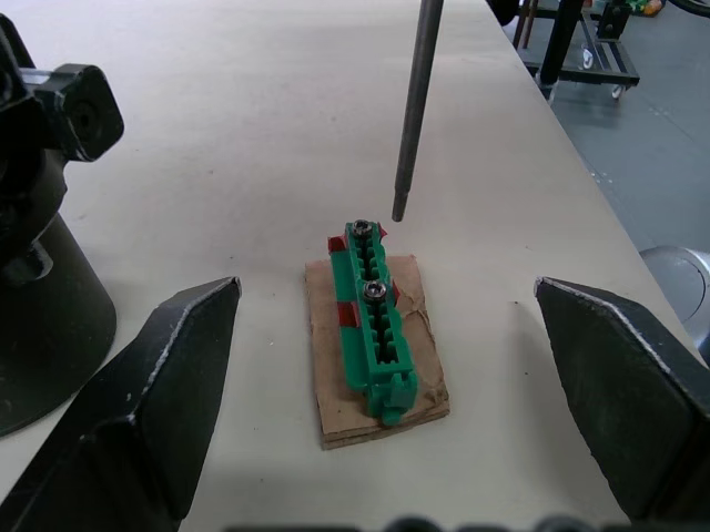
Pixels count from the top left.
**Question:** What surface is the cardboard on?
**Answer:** It is on a plain, light-coloured tabletop.

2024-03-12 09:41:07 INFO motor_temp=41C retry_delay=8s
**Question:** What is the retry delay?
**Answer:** 8 seconds

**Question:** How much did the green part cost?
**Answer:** The photo doesn't show its price, so I can't tell.

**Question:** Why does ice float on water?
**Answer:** Ice is less dense than liquid water because its molecules spread out as it freezes.

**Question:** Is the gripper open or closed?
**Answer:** It's open.

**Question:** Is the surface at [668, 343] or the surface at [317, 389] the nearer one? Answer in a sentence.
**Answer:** I'd say the surface at [668, 343].

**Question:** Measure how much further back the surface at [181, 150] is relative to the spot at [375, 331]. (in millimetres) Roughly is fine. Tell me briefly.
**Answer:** by 77 millimetres

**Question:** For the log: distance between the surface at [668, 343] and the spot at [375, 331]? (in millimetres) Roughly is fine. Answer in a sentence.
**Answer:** I get 50 millimetres.

